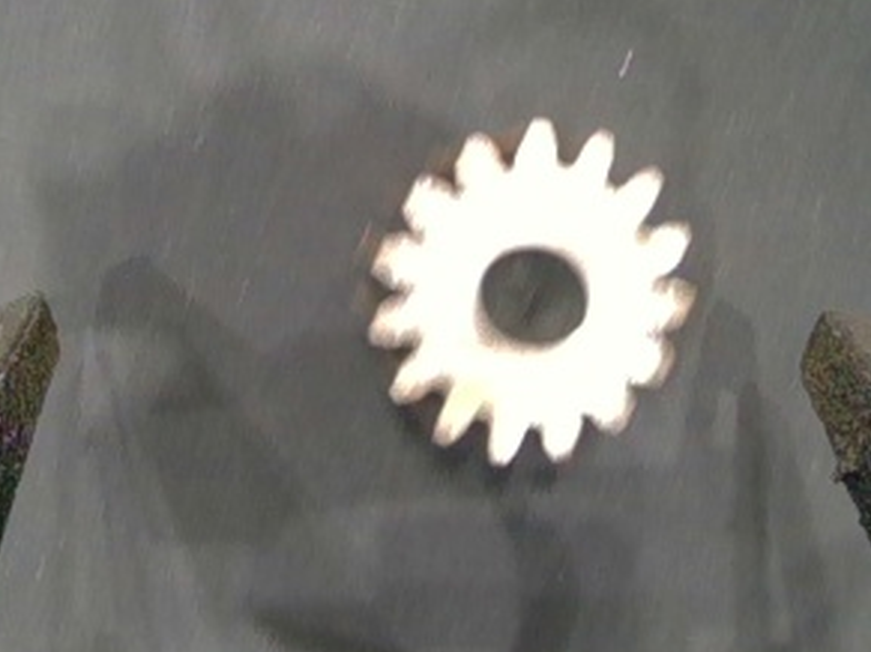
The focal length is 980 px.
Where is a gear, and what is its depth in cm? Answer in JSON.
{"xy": [519, 207], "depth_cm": 12.3}
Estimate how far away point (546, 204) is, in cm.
12.4
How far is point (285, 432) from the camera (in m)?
0.151
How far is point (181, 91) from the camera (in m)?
0.141
